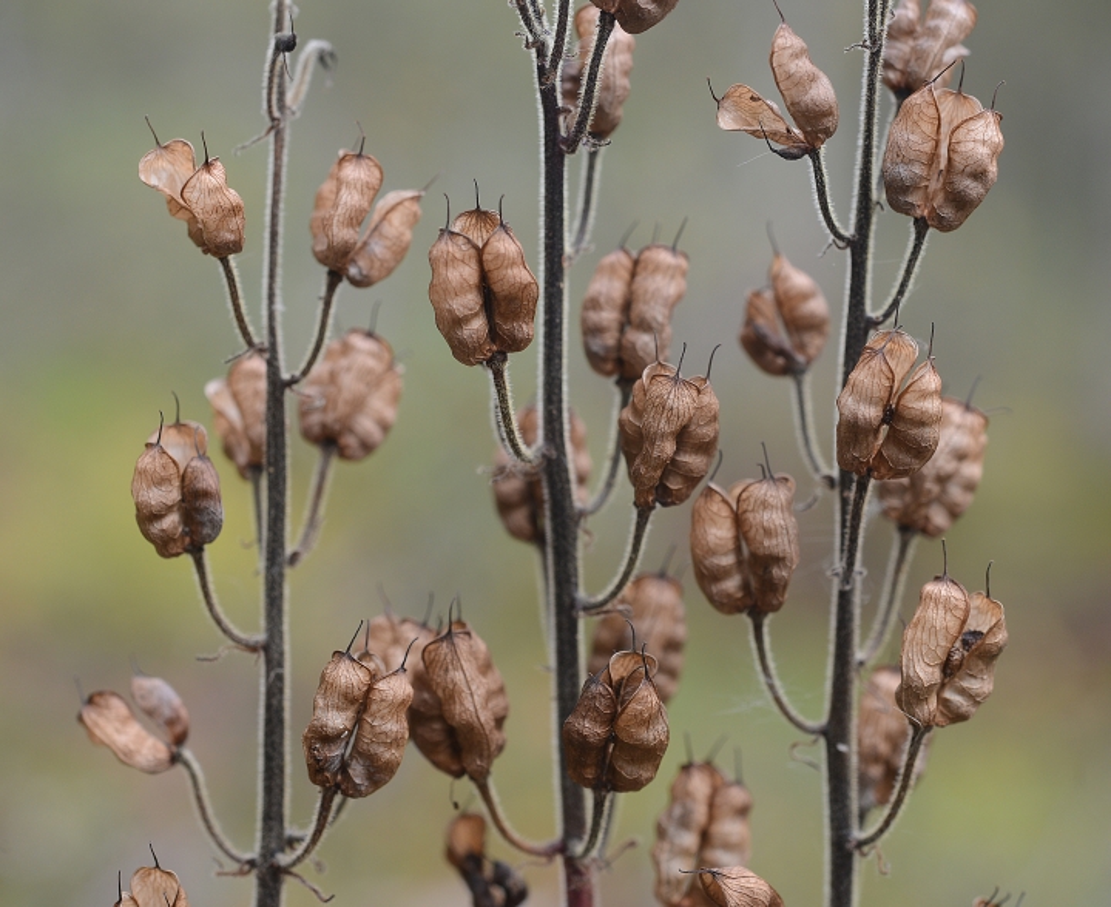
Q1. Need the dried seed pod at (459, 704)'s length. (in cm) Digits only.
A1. 1.4

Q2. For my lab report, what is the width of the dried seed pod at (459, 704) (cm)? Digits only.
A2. 0.9

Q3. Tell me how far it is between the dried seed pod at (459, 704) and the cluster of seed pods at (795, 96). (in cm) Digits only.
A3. 6.3

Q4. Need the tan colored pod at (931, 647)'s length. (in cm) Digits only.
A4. 1.3

